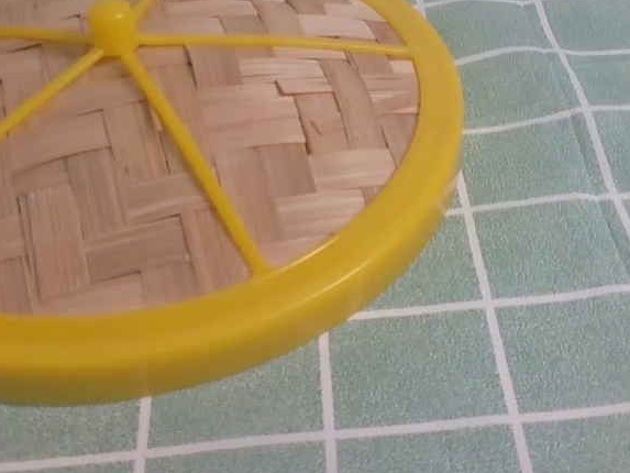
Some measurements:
Is it the point at 103,199 or the point at 617,122 that's farther from the camera? Tell me briefly. The point at 617,122 sits farther back.
Is it the point at 170,58 or the point at 593,318 that's farther from the camera? Tell me briefly. The point at 170,58 sits farther back.
Give me the direct distance from the point at 19,114 to the point at 617,122. No need to be exact. Tell me briefly. It comes to 0.20m.
Let me know the depth of the point at 88,69. No need to be exact. Tell me briefly. 0.32m from the camera.
Compute the depth of the point at 456,110 in camera coordinates. No need to be exact. Tell me briefly. The point at 456,110 sits about 0.32m away.
Looking at this photo, what's the depth of the point at 19,114? No need to be exact. Tell me briefly. About 0.31m.
